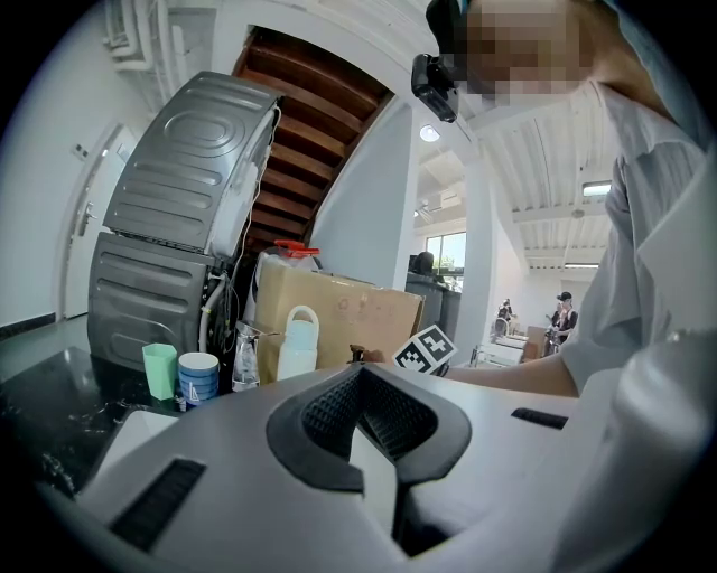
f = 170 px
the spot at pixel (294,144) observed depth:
1.31m
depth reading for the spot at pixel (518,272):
3.40m
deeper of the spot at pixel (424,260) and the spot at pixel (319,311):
the spot at pixel (424,260)
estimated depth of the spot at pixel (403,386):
0.08m
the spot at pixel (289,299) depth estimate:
0.38m
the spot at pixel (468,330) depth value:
1.24m
